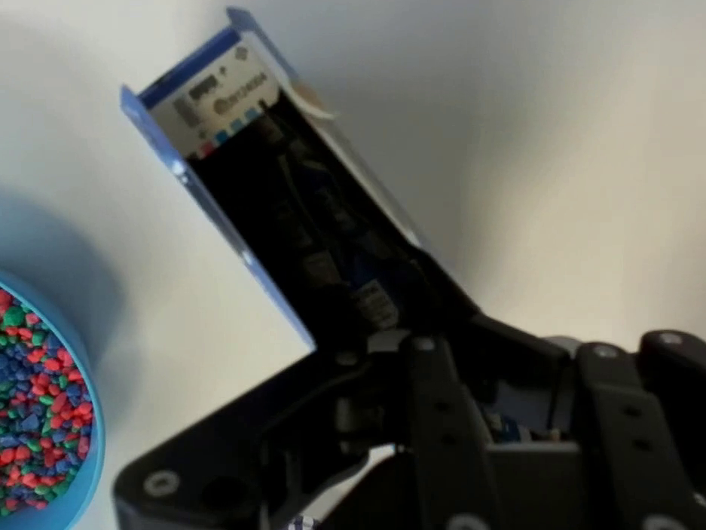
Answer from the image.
what depth is the blue packet at <366, 268> at
[cm] Digits only.
15.6

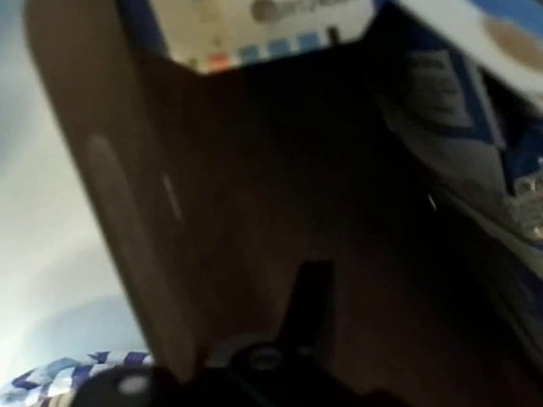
what depth is the point at <269, 365> at
[cm] Digits only.
11.4

